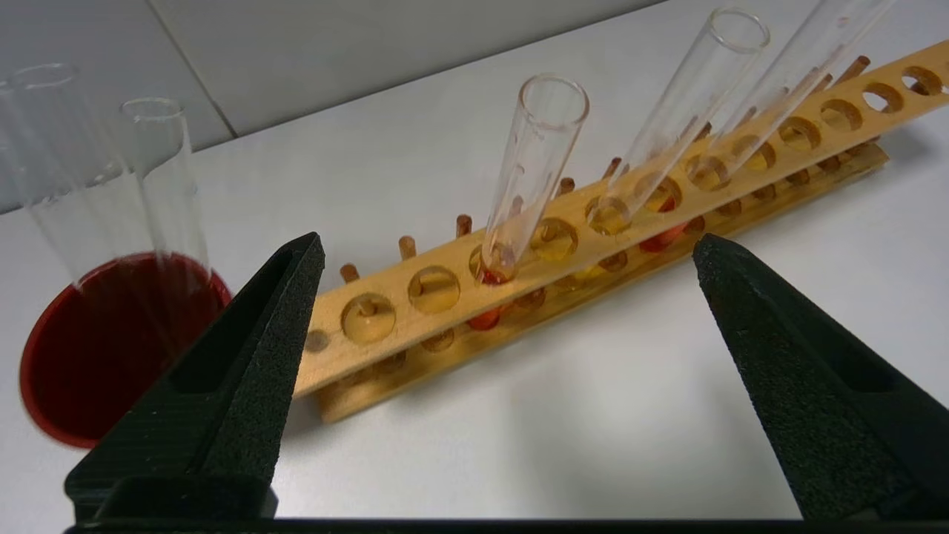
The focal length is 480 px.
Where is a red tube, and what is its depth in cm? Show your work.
Location: (530, 175)
Opposite edges: (501, 166), (556, 187)
Apparent span = √((556 − 501)² + (187 − 166)²) = 59 px
Physical span ≈ 1.8 cm
Distance from the camera = focal length × physical span / apparent span = 480 × 1.8 / 59 = 14.6 cm
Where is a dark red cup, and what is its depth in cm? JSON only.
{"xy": [97, 349], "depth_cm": 21.5}
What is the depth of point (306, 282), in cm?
11.0
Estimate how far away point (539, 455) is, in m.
0.261
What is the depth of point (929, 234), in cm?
32.4
